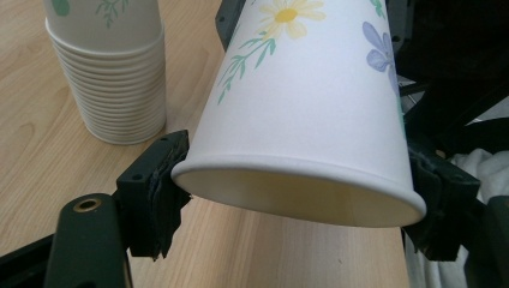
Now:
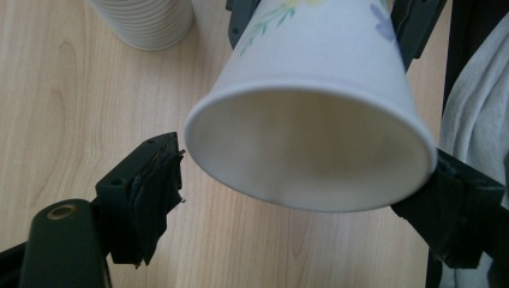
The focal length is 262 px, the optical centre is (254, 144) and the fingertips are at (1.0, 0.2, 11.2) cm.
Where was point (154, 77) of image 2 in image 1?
[107, 167]
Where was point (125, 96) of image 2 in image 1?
[66, 180]
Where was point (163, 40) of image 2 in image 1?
[129, 134]
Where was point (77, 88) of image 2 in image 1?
[12, 164]
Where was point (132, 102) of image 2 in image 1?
[71, 187]
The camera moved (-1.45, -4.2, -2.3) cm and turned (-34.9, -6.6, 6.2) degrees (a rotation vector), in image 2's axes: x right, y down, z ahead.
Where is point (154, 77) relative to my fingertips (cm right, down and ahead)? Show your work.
Same point in image 1: (107, 167)
Lens distortion: small
With the camera's turn undone = (107, 167) rotated by (34.9, 6.6, -6.2) degrees = (124, 14)
Disparity in y = 14 - 77 = -63 px
Pixels from centre = 14 - 144 = -130 px
Depth = (focal length * move down - pixels from centre * move ahead) / disparity = (262 * (-4.2) - (-130) * (-2.3)) / (-63) = (-1100.4 - 299) / (-63) = -1399.4 / (-63) = 22.2 cm
Right of the camera = (x - centre x) * depth / focal length = (154 - 254) * 22.2 / 262 = -8.5 cm
Down from the camera = (y - centre y) * depth / focal length = (77 - 144) * 22.2 / 262 = -5.7 cm
Offset = (right, down, depth) - fingertips = (-8.5, -5.7, 22.2) - (1.0, 0.2, 11.2) = (-9.5, -5.9, 11.0) cm
Would the fingertips close on that exact spot? no
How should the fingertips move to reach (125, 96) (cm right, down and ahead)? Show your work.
Same point in image 1: (66, 180)
Lens distortion: small
With the camera's turn undone = (66, 180) rotated by (34.9, 6.6, -6.2) degrees = (92, 34)
Disparity in y = 34 - 96 = -62 px
Pixels from centre = 34 - 144 = -110 px
Depth = (focal length * move down - pixels from centre * move ahead) / disparity = (262 * (-4.2) - (-110) * (-2.3)) / (-62) = (-1100.4 - 253) / (-62) = -1353.4 / (-62) = 21.8 cm
Right of the camera = (x - centre x) * depth / focal length = (125 - 254) * 21.8 / 262 = -10.7 cm
Down from the camera = (y - centre y) * depth / focal length = (96 - 144) * 21.8 / 262 = -4.0 cm
Offset = (right, down, depth) - fingertips = (-10.7, -4.0, 21.8) - (1.0, 0.2, 11.2) = (-11.7, -4.2, 10.6) cm
Would the fingertips close on that exact spot? no
